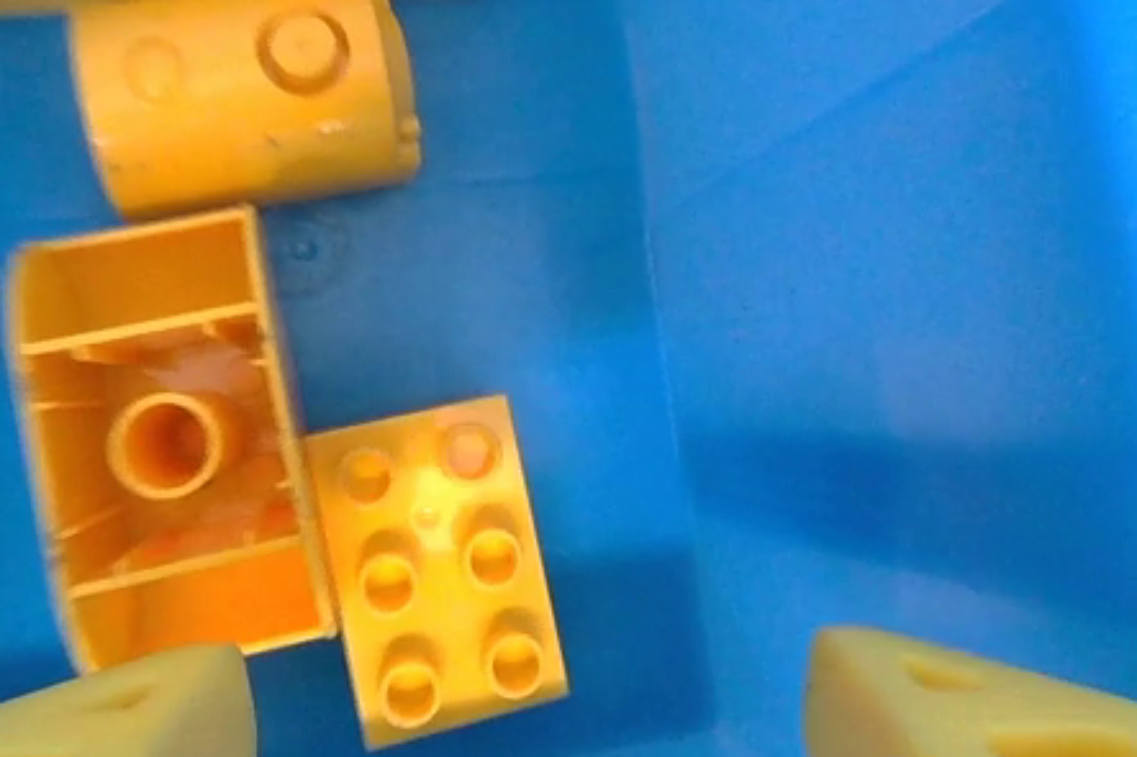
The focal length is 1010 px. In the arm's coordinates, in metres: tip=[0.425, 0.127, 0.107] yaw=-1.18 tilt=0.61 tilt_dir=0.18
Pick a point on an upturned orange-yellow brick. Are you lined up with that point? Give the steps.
Upturned orange-yellow brick: pixel (168, 445)
Going straight down, the gripper lands at: (470, 599)
Gap right in the picture ≈ -0.041 m
Gap up in the picture ≈ 0.023 m
Picture right, in the arm's axes = (cos(yaw), sin(yaw)) = (cos(-1.18), sin(-1.18)) = (0.381, -0.925)
Picture up, in the arm's axes = (-sin(yaw), cos(yaw)) = (0.925, 0.381)
Move = gap right × picture right + gap up × picture up = -0.041 × (0.381, -0.925) + 0.023 × (0.925, 0.381) = (0.006, 0.047) m
New position = tip + move = (0.425, 0.127) + (0.006, 0.047) = (0.431, 0.174) m
Length of the move = √(0.006² + 0.047²) = 0.047 m
Lined up (within 0.02 m)? 0.047 ≥ 0.02, so no
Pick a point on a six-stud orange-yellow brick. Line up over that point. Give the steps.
Six-stud orange-yellow brick: pixel (437, 573)
Going straight down, the gripper lands at: (470, 599)
Gap right in the picture ≈ -0.005 m
Gap up in the picture ≈ 0.004 m
Picture right, in the arm's axes = (cos(yaw), sin(yaw)) = (cos(-1.18), sin(-1.18)) = (0.381, -0.925)
Picture up, in the arm's axes = (-sin(yaw), cos(yaw)) = (0.925, 0.381)
Move = gap right × picture right + gap up × picture up = -0.005 × (0.381, -0.925) + 0.004 × (0.925, 0.381) = (0.002, 0.006) m
New position = tip + move = (0.425, 0.127) + (0.002, 0.006) = (0.427, 0.133) m
Length of the move = √(0.002² + 0.006²) = 0.006 m
Already lined up (within 0.02 m)? 0.006 < 0.02, so yes
